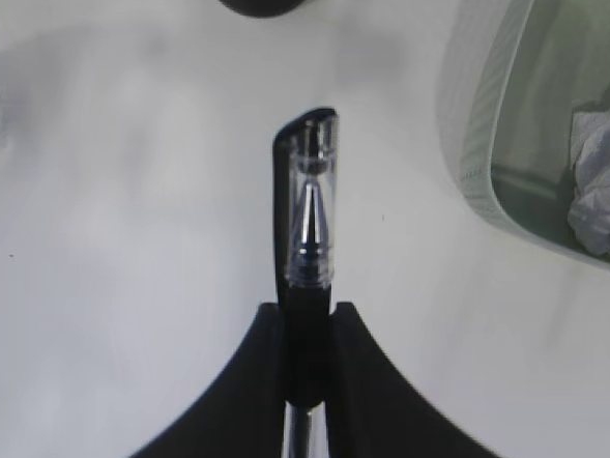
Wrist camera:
Operator: Ranking the surface at (3, 81) and the paper at (601, 189) by distance from the camera, which comes out farther?
Robot: surface at (3, 81)
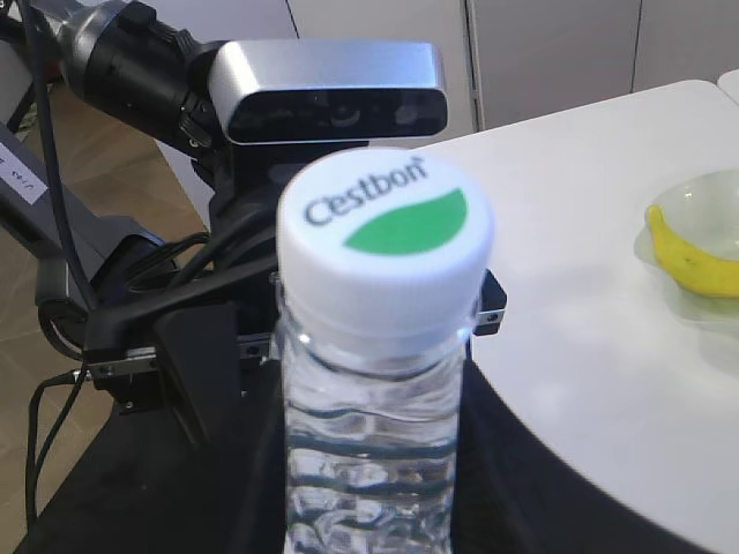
Operator: Ranking the banana at (693, 259) and the surface at (561, 83) by distance from the camera, which comes out farther?
Robot: surface at (561, 83)
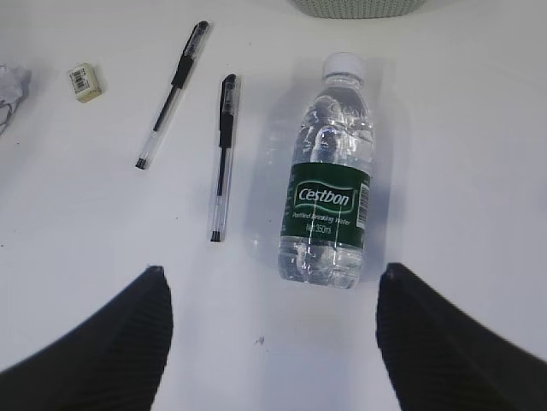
Operator: Ranking the eraser at (85, 84) and the bottle at (330, 185) by distance from the camera, which comes out farther?
Robot: eraser
